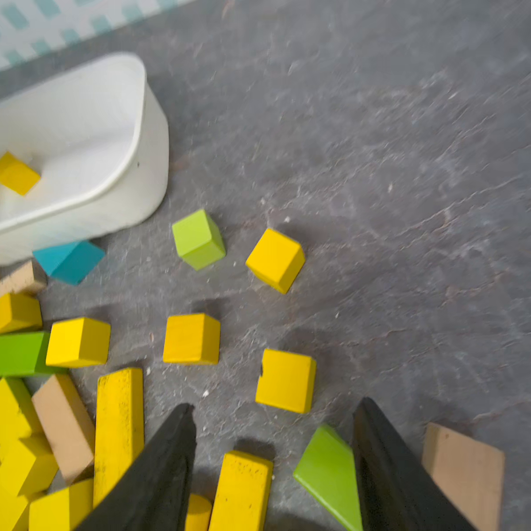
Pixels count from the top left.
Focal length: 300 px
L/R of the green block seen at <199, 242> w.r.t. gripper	left
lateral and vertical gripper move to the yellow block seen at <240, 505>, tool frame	left by 0.019 metres / down by 0.114 metres
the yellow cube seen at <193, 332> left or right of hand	left
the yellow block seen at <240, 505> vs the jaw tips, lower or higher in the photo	lower
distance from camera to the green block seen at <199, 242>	0.234 metres
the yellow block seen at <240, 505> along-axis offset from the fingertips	0.033 metres
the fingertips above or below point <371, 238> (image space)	below
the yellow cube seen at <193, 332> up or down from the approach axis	down
